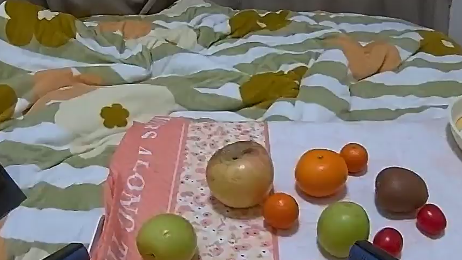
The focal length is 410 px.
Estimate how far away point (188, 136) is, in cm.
54.4
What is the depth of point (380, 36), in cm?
124.1
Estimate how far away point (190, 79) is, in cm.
102.4
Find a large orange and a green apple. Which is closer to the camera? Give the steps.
Large orange: at (320, 171), depth ≈ 42.2 cm
Green apple: at (344, 222), depth ≈ 36.0 cm
Comparison: 36.0 < 42.2
Answer: green apple
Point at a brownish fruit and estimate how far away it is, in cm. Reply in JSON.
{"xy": [401, 191], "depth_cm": 39.7}
